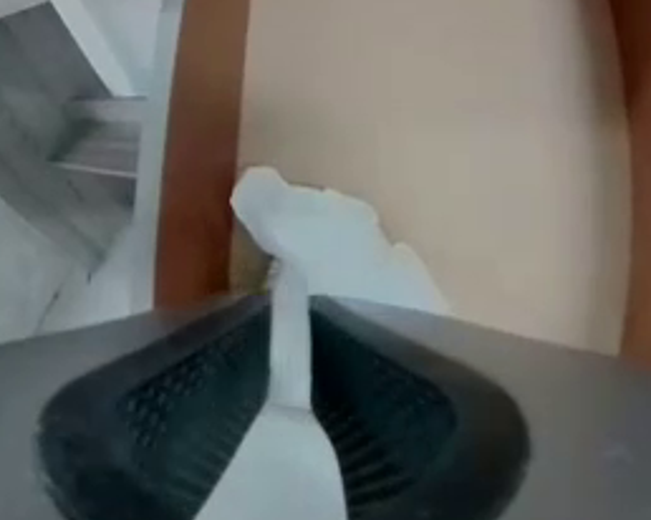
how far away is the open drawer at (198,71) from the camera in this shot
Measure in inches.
5.5
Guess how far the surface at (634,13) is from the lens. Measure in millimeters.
113
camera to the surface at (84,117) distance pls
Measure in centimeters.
69.6
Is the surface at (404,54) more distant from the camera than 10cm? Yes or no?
Yes.
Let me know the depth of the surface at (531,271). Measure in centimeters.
16.9
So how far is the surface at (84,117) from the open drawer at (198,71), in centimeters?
75.9
